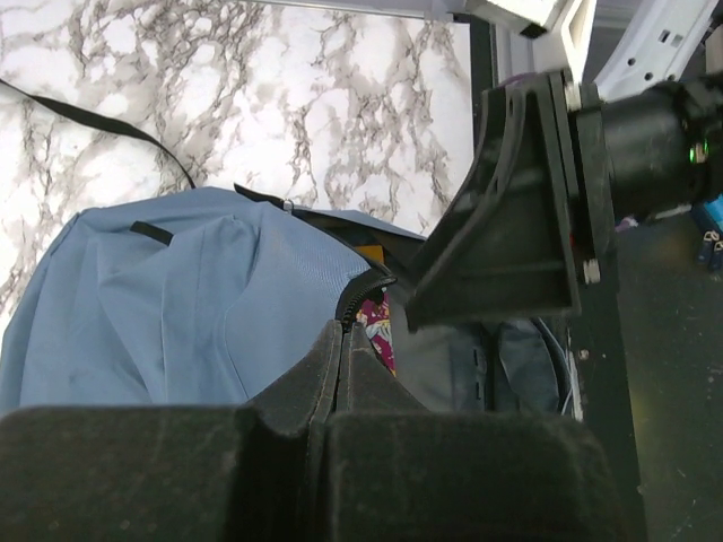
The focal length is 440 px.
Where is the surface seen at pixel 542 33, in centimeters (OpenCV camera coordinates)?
(7.9, -10.8, 19.5)

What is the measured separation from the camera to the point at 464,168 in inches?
20.42

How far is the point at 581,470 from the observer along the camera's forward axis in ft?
0.102

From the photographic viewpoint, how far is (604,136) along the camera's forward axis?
19.1 cm

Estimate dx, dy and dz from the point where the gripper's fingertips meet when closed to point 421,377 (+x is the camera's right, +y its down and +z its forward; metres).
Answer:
(0.061, 0.078, 0.274)

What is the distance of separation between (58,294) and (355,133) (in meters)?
0.343

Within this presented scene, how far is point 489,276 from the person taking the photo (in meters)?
0.205

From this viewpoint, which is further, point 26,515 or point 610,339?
point 610,339

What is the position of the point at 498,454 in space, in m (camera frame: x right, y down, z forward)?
(0.010, 0.013, 0.032)

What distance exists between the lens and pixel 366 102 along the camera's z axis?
533 mm

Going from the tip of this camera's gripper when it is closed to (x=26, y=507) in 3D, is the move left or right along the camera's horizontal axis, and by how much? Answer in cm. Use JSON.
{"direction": "left", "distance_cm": 1.7}

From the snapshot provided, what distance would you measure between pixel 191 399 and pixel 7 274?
27.2 centimetres

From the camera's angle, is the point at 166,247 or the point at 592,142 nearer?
the point at 592,142

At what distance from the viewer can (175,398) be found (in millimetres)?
328

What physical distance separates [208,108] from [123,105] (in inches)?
3.78

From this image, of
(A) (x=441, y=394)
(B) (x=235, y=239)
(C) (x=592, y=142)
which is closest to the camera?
(C) (x=592, y=142)

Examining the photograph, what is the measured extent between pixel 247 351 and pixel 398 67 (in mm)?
413

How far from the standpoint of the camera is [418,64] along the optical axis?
55.5 centimetres

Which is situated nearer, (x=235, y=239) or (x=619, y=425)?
(x=235, y=239)

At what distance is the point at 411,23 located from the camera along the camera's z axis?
0.573 meters

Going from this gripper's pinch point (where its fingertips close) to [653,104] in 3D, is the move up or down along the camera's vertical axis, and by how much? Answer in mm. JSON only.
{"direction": "up", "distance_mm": 94}

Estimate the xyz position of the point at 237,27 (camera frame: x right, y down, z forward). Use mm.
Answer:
(-158, -311, 548)

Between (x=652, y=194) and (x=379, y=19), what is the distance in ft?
1.610

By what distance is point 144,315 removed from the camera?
34.5 centimetres

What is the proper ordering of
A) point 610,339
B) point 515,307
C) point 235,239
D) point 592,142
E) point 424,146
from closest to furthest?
point 592,142 → point 515,307 → point 235,239 → point 610,339 → point 424,146

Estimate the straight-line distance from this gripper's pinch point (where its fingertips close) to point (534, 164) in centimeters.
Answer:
10.5

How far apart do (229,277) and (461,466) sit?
1.075 feet
